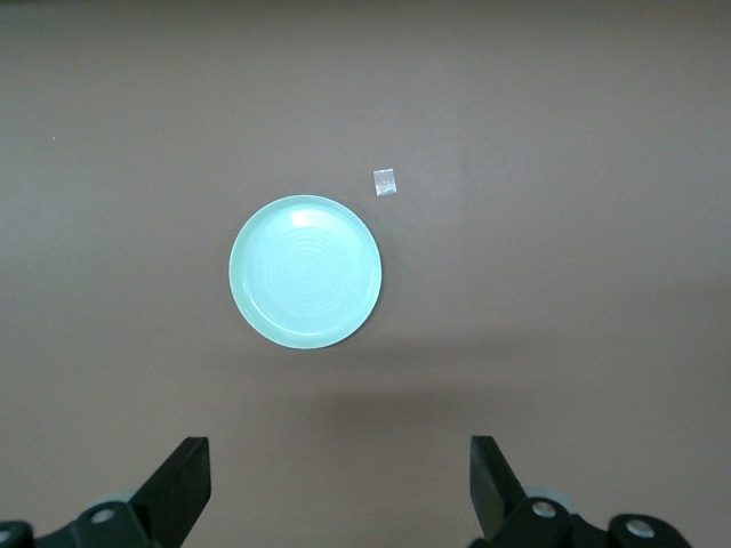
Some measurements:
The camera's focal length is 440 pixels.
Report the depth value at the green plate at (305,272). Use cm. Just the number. 54.2
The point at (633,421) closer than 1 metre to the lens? yes
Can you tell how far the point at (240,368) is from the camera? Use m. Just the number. 0.565
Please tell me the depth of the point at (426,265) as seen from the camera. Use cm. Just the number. 53.8
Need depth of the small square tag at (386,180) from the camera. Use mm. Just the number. 532
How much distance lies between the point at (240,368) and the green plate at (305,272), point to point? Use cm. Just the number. 15.2
